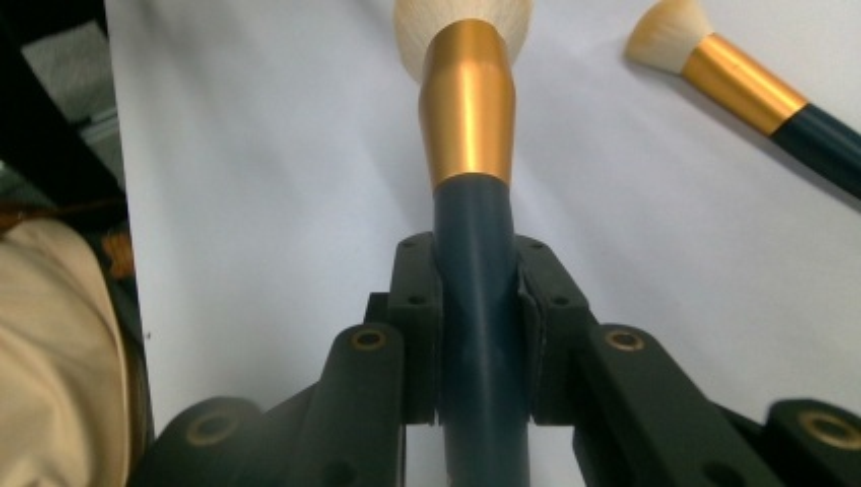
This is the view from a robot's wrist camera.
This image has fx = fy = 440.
End to end, the copper ferrule at (721, 72) spans about 1.8 in.
The distance separating the copper ferrule at (721, 72) and the brush handle at (811, 136) is roughly 1.6 in.
